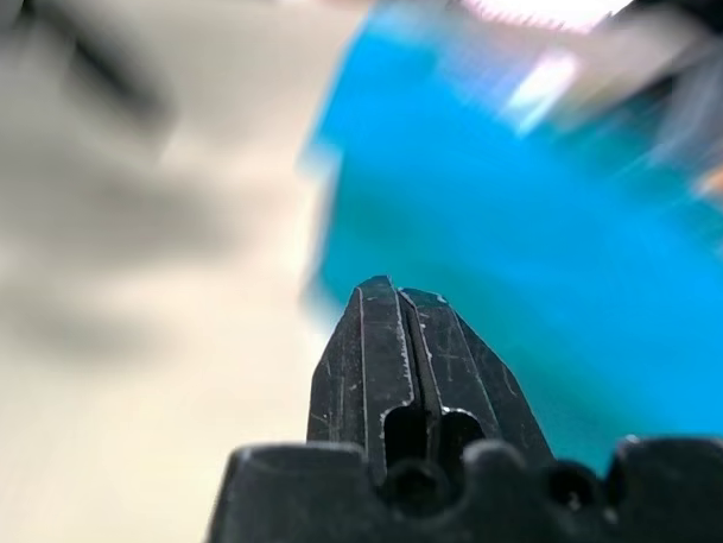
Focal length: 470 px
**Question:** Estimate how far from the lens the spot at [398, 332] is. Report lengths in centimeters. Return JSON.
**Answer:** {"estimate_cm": 7.3}

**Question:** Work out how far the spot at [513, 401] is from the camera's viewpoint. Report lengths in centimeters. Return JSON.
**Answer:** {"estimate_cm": 6.6}

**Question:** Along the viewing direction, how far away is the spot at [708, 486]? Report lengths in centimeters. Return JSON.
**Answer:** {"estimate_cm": 5.1}

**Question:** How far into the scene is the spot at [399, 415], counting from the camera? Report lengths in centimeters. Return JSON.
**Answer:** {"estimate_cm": 6.1}

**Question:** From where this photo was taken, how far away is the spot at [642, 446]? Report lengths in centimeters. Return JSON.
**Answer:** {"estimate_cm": 5.7}

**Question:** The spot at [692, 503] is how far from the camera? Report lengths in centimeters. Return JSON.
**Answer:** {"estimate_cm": 5.0}

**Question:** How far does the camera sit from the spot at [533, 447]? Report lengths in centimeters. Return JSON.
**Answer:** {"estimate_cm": 6.2}

